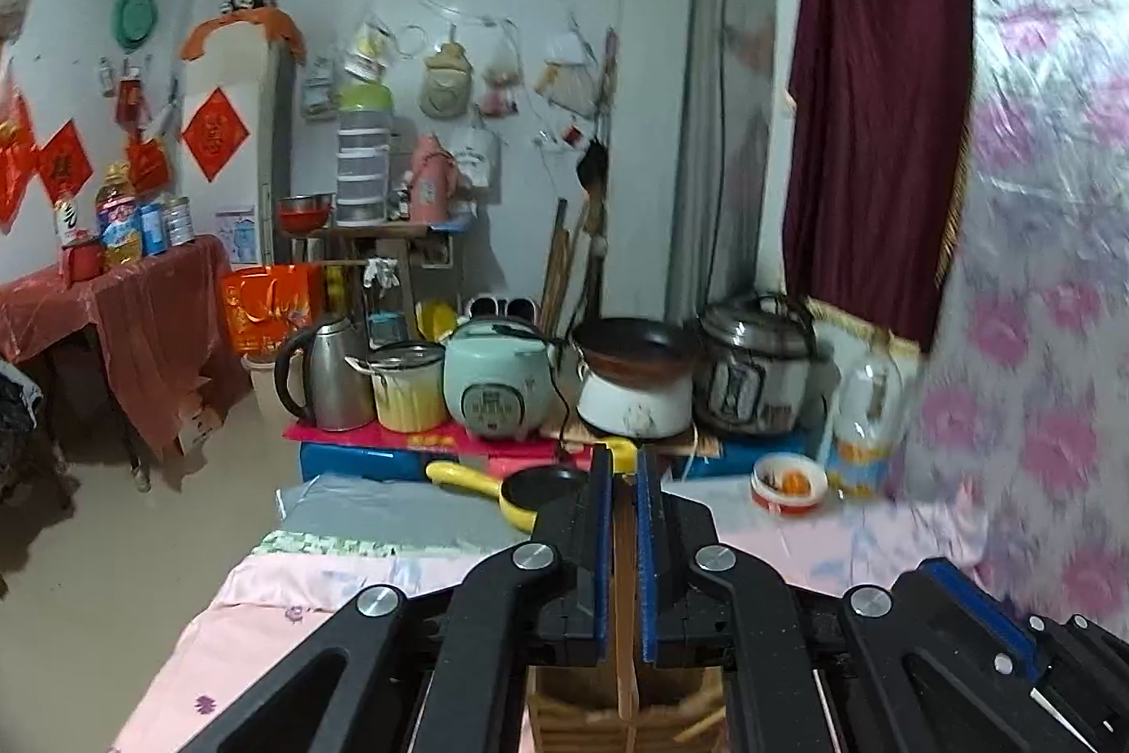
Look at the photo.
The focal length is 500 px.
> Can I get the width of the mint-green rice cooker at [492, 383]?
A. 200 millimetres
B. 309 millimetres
A
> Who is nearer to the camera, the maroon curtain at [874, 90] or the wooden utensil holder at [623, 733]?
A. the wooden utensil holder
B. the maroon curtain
A
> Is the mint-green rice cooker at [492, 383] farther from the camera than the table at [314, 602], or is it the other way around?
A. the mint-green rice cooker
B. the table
A
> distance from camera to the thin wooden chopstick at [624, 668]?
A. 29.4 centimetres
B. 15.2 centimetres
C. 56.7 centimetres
A
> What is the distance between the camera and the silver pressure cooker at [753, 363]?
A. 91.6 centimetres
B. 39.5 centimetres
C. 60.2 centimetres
A
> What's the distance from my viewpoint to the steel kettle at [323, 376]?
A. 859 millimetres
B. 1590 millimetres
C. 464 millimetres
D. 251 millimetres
A
